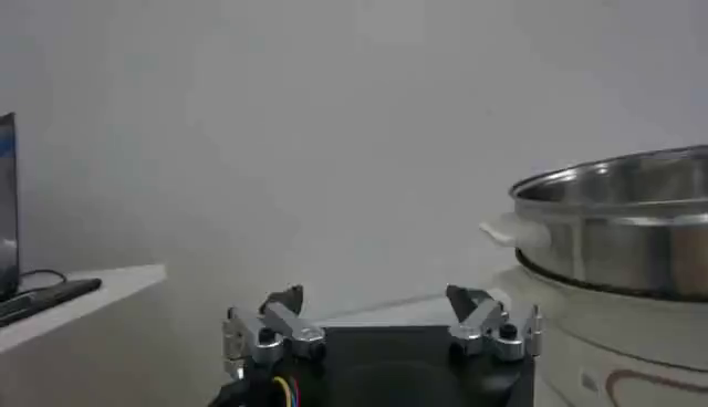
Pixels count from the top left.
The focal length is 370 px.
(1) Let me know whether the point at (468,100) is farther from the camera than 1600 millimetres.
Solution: no
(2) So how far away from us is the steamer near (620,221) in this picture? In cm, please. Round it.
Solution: about 27 centimetres
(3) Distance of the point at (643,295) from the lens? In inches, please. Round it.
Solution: about 11 inches
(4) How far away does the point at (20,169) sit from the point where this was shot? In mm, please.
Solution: about 774 millimetres
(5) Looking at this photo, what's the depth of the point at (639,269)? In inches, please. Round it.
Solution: about 11 inches
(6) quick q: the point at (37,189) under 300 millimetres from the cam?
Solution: no
